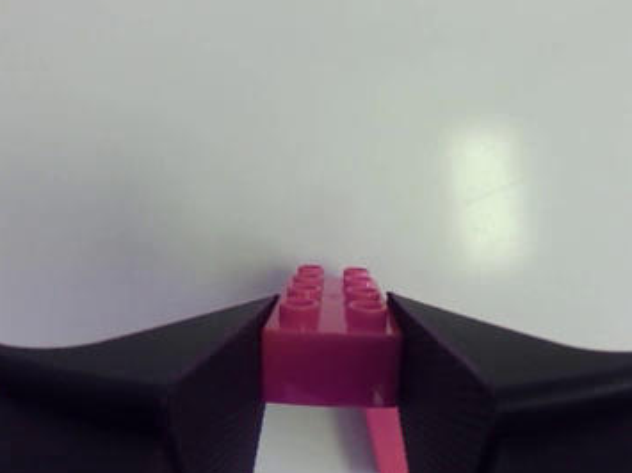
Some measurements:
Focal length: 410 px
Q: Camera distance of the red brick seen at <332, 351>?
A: About 8.9 centimetres from the camera.
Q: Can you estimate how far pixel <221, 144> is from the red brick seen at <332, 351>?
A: Best guess: 11.0 centimetres.
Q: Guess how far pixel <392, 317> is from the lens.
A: 10.0 centimetres, roughly.
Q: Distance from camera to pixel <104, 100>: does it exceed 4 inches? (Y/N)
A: Y.
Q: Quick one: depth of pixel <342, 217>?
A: The camera is 16.7 centimetres from pixel <342, 217>.
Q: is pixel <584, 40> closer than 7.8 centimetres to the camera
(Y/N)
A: N.
